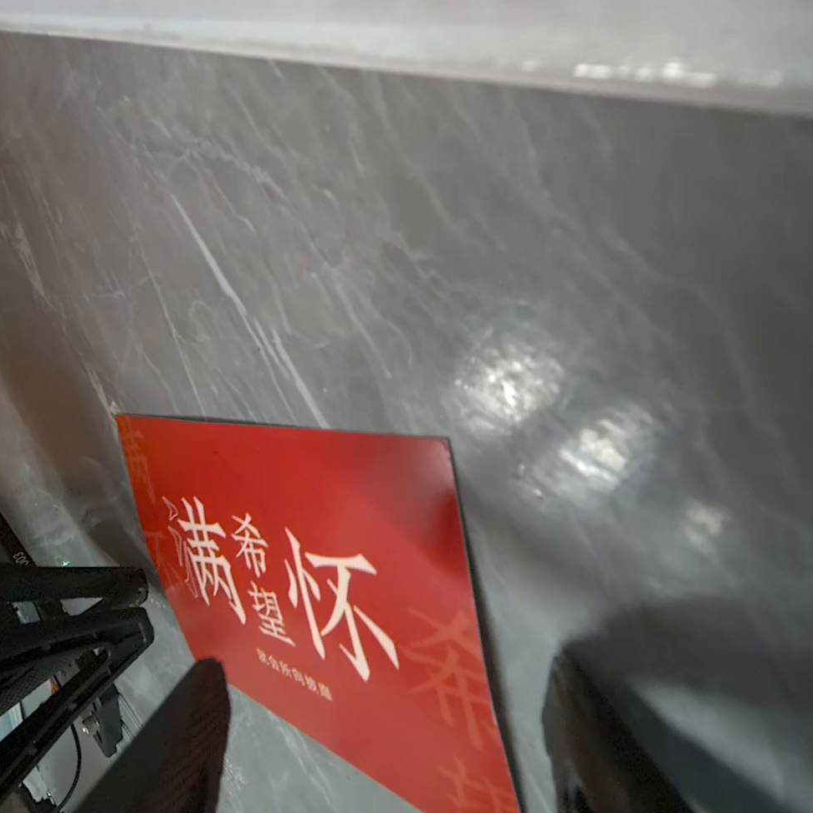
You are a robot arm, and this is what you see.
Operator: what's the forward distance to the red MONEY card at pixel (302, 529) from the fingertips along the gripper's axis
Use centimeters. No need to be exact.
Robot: I'd say 4 cm.
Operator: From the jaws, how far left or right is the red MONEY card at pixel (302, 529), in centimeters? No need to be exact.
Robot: Just about 2 cm left.
